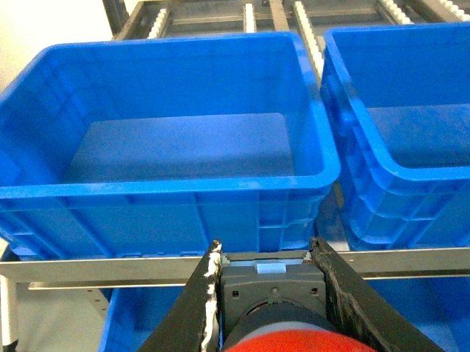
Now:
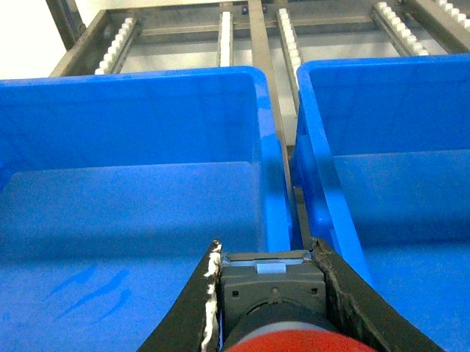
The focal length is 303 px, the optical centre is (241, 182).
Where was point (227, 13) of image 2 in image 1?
[250, 5]
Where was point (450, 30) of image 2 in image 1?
[444, 18]
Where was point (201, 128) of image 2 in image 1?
[247, 82]
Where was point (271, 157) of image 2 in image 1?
[311, 85]
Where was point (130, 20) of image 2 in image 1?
[164, 10]
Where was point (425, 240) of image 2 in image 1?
[419, 165]
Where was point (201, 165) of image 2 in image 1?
[242, 116]
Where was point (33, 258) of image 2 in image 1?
[120, 178]
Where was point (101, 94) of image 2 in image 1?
[175, 52]
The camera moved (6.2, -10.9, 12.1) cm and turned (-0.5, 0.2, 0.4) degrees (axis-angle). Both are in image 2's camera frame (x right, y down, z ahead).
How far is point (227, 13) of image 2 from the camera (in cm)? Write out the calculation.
Same point in image 1: (250, 5)
Lens distortion: small
With the camera's turn undone = (250, 5) rotated by (0.5, -0.2, -0.4) degrees = (248, 1)
Disparity in x = 248 - 227 = 21 px
Pixels from centre = 248 - 241 = 7 px
Depth = (focal length * move right - pixels from centre * move ahead) / disparity = (303 * 6.2 - 7 * 12.1) / 21 = (1878.6 - 84.7) / 21 = 1793.9 / 21 = 85.4 cm
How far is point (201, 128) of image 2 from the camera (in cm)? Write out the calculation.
Same point in image 1: (247, 82)
Lens distortion: small
With the camera's turn undone = (247, 82) rotated by (0.5, -0.2, -0.4) degrees = (245, 79)
Disparity in y = 79 - 128 = -49 px
Pixels from centre = 79 - 182 = -103 px
Depth = (focal length * move down - pixels from centre * move ahead) / disparity = (303 * (-10.9) - (-103) * 12.1) / (-49) = (-3302.7 - (-1246.3)) / (-49) = -2056.4 / (-49) = 42.0 cm
